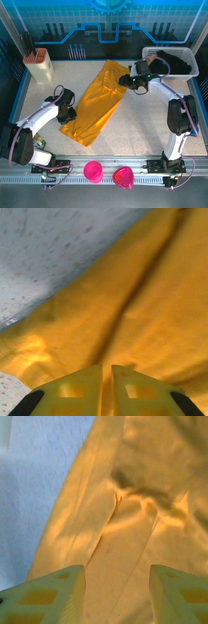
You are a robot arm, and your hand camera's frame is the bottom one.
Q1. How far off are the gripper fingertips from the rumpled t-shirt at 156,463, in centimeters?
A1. 16.3cm

